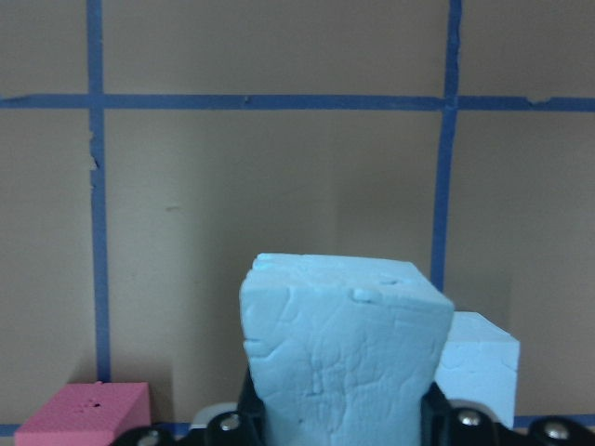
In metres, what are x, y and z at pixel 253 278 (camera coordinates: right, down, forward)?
(-0.015, 0.017, 0.132)

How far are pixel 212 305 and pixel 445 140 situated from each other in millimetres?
196

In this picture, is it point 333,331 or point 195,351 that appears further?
point 195,351

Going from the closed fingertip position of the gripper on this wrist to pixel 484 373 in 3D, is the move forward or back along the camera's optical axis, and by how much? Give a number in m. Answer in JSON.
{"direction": "forward", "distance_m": 0.112}

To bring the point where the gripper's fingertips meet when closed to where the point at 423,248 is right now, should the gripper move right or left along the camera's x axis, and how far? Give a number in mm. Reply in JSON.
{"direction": "right", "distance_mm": 74}

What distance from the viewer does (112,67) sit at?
0.271 meters

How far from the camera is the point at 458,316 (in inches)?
12.17

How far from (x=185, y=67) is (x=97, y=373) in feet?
0.715

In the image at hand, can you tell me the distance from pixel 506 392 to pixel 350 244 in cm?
13.8

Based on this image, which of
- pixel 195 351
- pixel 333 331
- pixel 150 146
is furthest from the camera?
pixel 195 351

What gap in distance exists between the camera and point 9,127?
0.274 metres

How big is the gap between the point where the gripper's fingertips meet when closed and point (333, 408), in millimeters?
37

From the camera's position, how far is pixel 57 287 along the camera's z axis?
0.290 m

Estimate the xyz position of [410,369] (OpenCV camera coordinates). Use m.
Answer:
(0.031, 0.042, 0.124)

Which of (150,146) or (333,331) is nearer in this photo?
(333,331)

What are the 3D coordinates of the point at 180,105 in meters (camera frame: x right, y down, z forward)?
(-0.077, -0.075, 0.276)

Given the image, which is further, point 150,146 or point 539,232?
point 539,232

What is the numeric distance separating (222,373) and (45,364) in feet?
0.402

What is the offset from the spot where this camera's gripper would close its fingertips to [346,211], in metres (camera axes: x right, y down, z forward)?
(0.019, -0.066, 0.131)

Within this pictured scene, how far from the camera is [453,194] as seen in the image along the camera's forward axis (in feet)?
0.972

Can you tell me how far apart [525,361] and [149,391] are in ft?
0.913

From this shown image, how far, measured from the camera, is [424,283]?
136mm

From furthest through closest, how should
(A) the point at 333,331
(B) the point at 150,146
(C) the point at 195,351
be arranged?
(C) the point at 195,351
(B) the point at 150,146
(A) the point at 333,331

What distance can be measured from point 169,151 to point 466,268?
0.219 metres

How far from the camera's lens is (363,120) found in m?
0.285

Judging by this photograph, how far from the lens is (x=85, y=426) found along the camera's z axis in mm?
266

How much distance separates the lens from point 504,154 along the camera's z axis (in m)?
0.295
